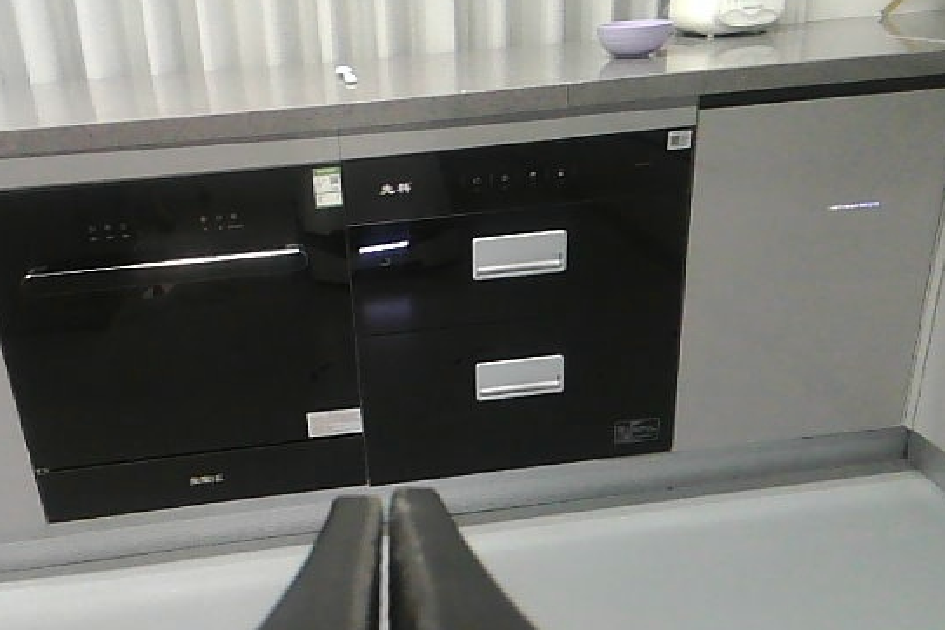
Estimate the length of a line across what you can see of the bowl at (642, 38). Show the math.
True size ≈ 11.8 cm
Endpoints: (599, 38), (667, 38)
Size in the image = 667 − 599 = 68 px
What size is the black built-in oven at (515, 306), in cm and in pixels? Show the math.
True size ≈ 58.2 cm
Endpoints: (356, 322), (682, 291)
Size in the image = √((682 − 356)² + (322 − 291)²) = 327 px
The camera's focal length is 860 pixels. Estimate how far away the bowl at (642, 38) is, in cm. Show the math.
Depth = focal length × true size ÷ size in the image = 860 × 11.8 ÷ 68 = 149.2 cm
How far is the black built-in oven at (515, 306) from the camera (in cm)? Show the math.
Depth = focal length × true size ÷ size in the image = 860 × 58.2 ÷ 327 = 153.1 cm
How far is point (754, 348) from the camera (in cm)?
160.4
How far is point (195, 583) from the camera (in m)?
1.579
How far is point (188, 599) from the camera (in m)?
1.538
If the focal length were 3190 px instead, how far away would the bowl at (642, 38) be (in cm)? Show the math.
Depth = focal length × true size ÷ size in the image = 3190 × 11.8 ÷ 68 = 553.6 cm
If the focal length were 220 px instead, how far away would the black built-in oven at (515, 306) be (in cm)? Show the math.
Depth = focal length × true size ÷ size in the image = 220 × 58.2 ÷ 327 = 39.2 cm
